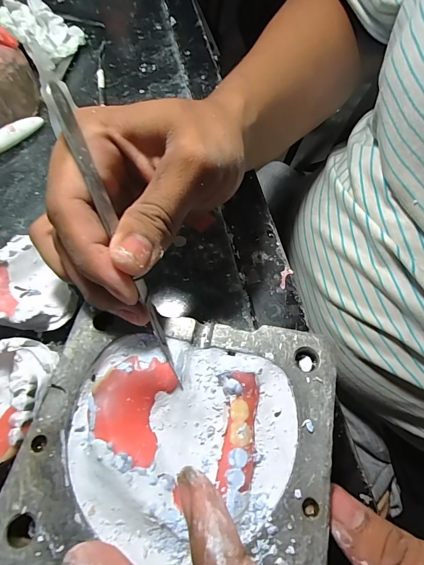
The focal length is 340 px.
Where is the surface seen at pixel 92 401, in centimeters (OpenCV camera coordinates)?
(-5.2, 5.2, 15.0)

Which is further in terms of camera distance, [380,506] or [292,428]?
[380,506]

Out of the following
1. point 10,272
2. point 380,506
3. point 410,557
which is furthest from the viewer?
point 380,506

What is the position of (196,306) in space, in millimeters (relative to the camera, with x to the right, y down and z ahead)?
(-10, 16, 219)

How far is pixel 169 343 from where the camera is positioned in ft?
0.55

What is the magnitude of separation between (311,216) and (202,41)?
234 mm

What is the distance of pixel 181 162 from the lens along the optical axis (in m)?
0.15

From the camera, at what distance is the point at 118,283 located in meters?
0.14

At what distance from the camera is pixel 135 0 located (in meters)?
0.41

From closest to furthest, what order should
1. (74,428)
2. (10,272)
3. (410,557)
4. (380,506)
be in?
(410,557)
(74,428)
(10,272)
(380,506)

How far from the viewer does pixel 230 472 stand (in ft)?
0.45

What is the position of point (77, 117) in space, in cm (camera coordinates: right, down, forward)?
(-6.1, -7.6, 15.9)

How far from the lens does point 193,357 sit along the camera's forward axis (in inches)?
6.61

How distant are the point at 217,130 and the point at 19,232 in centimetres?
16.6

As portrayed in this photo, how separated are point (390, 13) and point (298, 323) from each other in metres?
0.25

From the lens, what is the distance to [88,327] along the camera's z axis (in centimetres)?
17.0

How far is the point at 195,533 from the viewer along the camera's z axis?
98 mm

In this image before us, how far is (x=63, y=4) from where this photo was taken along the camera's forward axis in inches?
15.99

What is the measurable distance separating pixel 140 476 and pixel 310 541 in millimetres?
69

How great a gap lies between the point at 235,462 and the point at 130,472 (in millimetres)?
42

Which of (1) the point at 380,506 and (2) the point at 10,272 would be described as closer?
(2) the point at 10,272

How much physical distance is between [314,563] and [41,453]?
0.11m

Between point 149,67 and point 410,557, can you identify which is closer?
point 410,557
